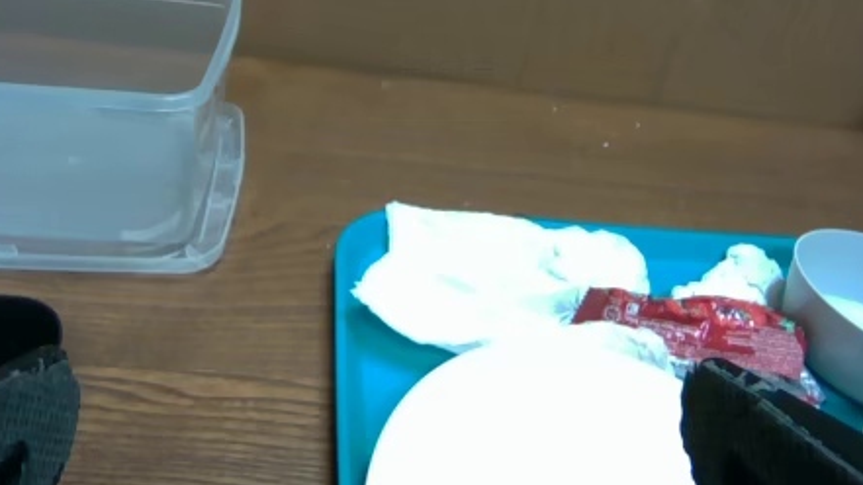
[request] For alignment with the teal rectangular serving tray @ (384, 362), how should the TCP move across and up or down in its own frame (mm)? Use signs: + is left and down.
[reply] (-1, +150)
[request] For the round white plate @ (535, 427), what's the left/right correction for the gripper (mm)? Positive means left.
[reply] -67
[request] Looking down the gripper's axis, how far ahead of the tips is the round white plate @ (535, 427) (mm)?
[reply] 127
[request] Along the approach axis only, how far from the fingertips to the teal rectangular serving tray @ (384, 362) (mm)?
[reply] 160
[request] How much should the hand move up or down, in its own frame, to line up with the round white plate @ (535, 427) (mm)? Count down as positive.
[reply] +156
